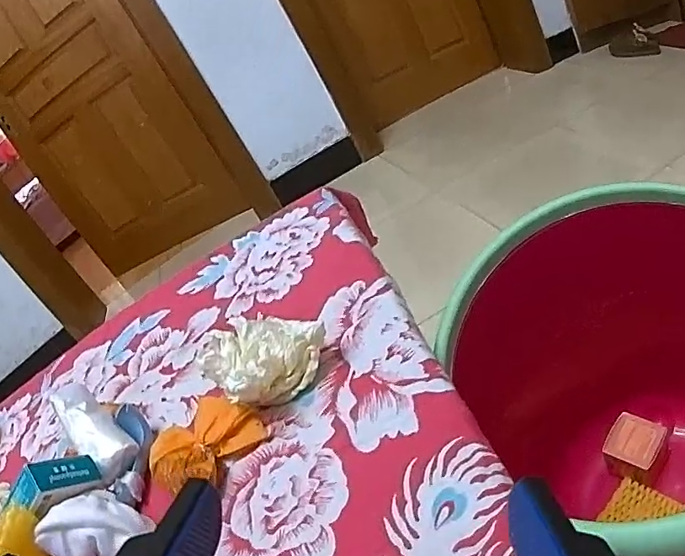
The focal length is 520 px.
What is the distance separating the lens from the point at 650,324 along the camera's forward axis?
35.3 centimetres

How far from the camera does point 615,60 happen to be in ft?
6.03

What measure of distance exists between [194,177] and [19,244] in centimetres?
75.0

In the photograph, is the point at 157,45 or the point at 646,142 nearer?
the point at 646,142

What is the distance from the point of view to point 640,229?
31.4cm

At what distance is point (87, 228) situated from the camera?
215.6 centimetres

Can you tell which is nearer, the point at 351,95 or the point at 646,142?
the point at 646,142

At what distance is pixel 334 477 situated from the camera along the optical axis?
230 millimetres

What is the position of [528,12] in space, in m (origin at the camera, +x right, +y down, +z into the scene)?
(0.758, -1.154, 1.888)

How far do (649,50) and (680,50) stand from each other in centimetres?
14.8

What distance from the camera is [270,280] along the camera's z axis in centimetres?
40.6

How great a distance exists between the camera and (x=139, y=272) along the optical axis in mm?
2196

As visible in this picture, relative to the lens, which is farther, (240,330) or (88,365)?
(88,365)

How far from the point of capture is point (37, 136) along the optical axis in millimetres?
1884

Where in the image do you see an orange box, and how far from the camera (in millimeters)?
[636, 442], 377 millimeters

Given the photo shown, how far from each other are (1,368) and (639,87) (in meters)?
2.72

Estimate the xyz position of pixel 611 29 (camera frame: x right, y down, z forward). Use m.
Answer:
(1.228, -1.219, 2.001)

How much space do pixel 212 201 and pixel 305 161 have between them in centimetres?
45.1
